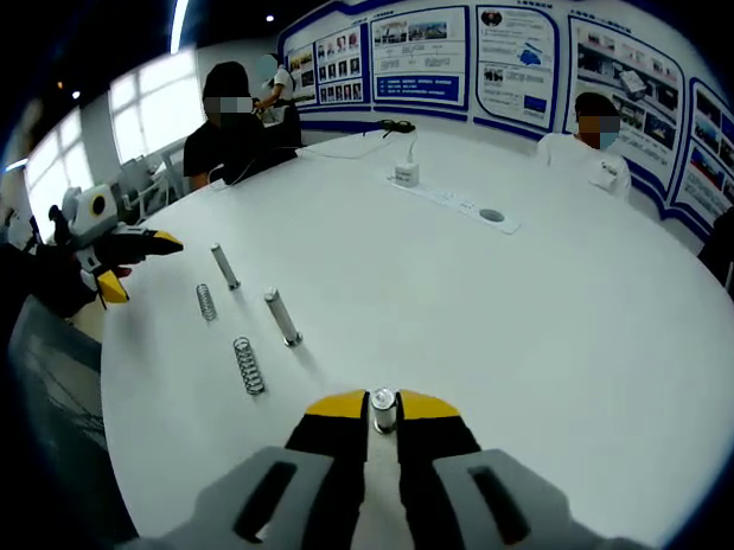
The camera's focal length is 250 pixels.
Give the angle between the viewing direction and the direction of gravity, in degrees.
48
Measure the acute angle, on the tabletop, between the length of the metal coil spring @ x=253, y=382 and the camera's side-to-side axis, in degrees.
58
